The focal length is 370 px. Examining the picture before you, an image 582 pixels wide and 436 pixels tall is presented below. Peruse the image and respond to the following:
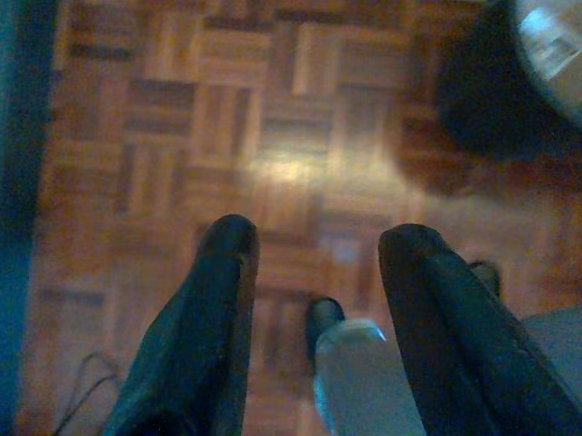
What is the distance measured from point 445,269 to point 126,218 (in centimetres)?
68.0

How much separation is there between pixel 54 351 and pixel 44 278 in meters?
0.133

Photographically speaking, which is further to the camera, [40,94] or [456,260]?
[40,94]

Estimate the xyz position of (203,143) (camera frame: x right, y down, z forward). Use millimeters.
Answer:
(-160, -136, 665)

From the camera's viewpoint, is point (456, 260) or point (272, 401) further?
point (272, 401)

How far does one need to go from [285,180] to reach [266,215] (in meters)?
0.071

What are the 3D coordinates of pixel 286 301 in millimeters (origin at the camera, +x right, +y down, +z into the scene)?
(-10, 146, 654)

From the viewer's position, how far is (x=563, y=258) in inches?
25.25

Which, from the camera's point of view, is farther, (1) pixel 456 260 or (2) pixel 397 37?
(2) pixel 397 37

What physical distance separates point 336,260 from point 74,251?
474 mm

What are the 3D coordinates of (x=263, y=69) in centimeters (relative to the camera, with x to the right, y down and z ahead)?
(-5.2, -26.9, 66.4)

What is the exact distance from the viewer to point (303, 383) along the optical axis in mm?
652

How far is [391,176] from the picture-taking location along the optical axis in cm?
65.2

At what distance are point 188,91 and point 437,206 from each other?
491mm

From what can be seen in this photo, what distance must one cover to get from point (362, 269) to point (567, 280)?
1.177 feet

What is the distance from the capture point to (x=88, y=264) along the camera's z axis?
66.9cm

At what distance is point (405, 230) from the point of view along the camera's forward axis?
0.312ft

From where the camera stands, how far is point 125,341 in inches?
26.12

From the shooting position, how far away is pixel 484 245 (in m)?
0.643

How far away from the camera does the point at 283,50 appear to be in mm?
664

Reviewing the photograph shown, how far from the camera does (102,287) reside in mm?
667
